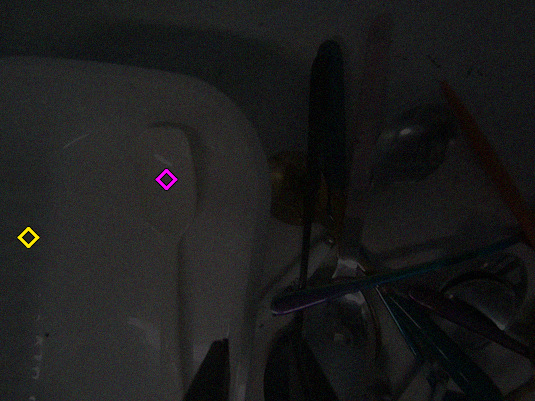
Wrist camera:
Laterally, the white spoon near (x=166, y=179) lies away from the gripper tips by 0.055m left.
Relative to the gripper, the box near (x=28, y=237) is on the left.
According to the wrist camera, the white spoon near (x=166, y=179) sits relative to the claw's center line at 0.017m up.
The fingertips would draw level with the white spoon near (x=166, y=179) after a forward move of 0.097m.
